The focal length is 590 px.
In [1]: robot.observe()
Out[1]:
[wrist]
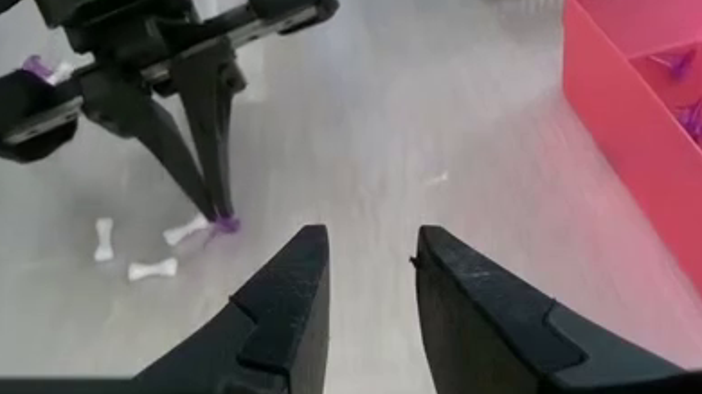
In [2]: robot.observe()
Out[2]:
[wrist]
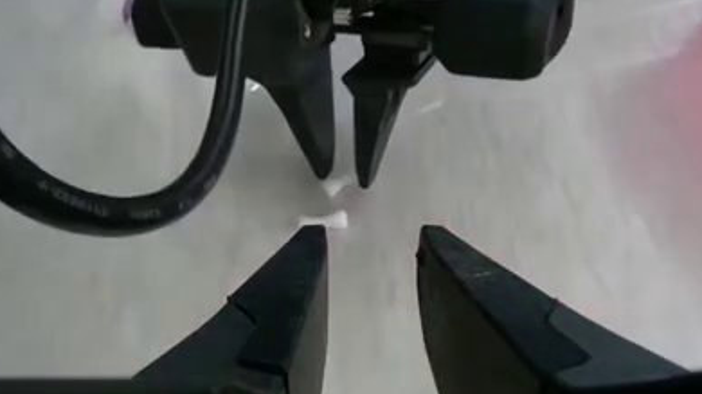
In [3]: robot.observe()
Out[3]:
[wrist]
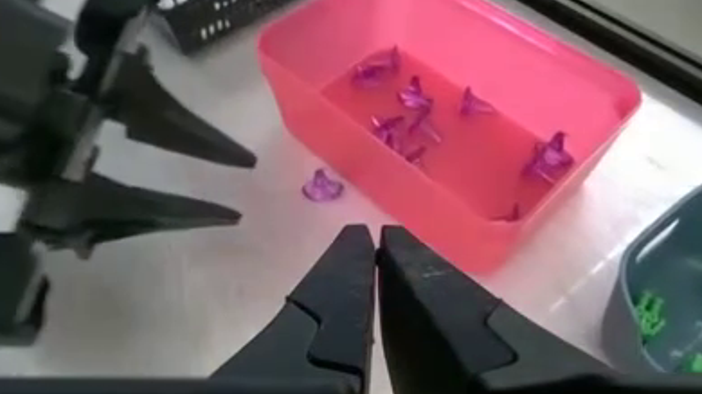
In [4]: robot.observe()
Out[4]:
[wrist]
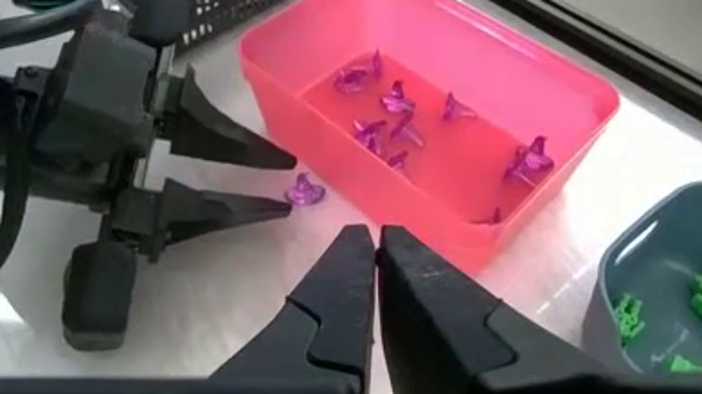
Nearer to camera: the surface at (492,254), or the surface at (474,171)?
Of the surface at (492,254) and the surface at (474,171), the camera is closer to the surface at (492,254).
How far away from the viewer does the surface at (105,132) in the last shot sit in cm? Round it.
From where the picture was taken, the surface at (105,132) in the last shot is about 23 cm away.
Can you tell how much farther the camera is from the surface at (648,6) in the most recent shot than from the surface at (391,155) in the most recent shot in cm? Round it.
Seen from the camera, the surface at (648,6) in the most recent shot lies further off than the surface at (391,155) in the most recent shot by about 140 cm.
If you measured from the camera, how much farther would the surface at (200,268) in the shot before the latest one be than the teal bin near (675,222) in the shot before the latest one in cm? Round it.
The surface at (200,268) in the shot before the latest one is farther from the camera than the teal bin near (675,222) in the shot before the latest one by 4 cm.
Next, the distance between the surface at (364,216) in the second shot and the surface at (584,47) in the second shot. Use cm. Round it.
The segment joining the surface at (364,216) in the second shot and the surface at (584,47) in the second shot has a length of 16 cm.
